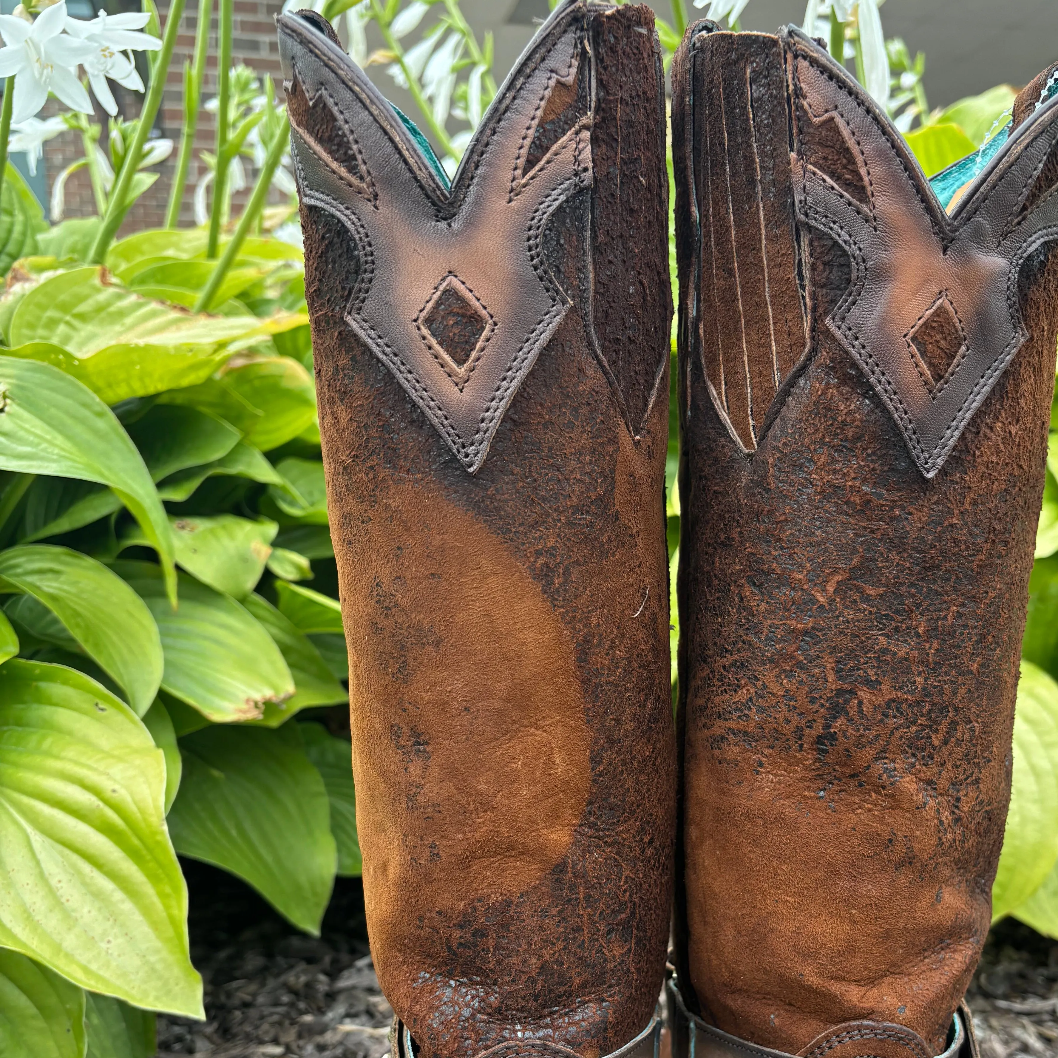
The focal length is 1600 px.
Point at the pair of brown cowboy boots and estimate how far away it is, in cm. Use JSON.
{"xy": [770, 674], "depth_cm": 46.6}
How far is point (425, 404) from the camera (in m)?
0.433
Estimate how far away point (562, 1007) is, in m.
0.472
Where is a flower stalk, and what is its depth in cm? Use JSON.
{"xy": [152, 86], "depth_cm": 74.4}
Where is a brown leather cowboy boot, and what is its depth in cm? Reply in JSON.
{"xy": [505, 674], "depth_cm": 45.1}
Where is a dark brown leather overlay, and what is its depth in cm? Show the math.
Pixel: (464, 234)
Endpoints: (297, 16), (481, 462)
Span in pixels = √((481 - 297)² + (462 - 16)²) = 482 px
Actual span ≈ 12.9 cm
Distance from the camera = focal length × actual span / span in pixels = 1600 × 12.9 / 482 = 42.8 cm
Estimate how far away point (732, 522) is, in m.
0.468
